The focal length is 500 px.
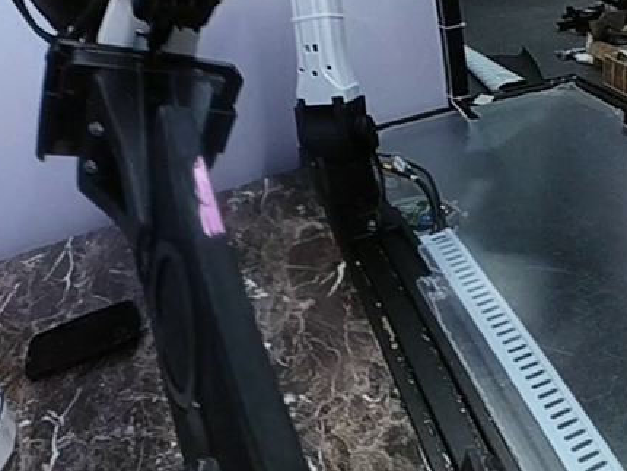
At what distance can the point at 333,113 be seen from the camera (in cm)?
55.2

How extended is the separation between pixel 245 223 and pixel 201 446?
0.552 meters

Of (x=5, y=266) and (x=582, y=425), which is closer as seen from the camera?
(x=582, y=425)

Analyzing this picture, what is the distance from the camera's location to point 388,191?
658 millimetres

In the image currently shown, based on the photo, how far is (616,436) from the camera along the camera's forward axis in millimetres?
305

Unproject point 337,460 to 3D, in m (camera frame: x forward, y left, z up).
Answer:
(0.359, -0.017, -0.173)

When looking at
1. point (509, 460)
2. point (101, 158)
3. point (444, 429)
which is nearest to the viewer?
point (101, 158)

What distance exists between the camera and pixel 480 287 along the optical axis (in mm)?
474

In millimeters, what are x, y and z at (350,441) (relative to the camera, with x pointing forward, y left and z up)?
(371, -28, -162)

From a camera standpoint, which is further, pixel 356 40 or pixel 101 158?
pixel 356 40

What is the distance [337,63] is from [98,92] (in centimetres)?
38.1

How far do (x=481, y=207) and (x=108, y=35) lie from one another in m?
0.484

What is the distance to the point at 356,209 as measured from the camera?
2.038 ft

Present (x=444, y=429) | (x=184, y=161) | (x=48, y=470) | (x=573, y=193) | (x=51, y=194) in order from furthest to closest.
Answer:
1. (x=51, y=194)
2. (x=573, y=193)
3. (x=48, y=470)
4. (x=444, y=429)
5. (x=184, y=161)

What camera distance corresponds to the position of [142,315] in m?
0.557

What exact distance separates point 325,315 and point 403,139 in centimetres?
39.4

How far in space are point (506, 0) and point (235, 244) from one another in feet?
16.563

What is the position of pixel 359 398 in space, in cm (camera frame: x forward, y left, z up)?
(40.5, -3.8, -13.7)

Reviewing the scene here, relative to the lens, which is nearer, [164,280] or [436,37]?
[164,280]

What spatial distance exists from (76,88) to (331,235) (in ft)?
1.431

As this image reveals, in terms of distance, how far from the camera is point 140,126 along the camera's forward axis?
0.191 meters

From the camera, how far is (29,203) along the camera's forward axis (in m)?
0.804

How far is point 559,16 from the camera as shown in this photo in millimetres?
3885
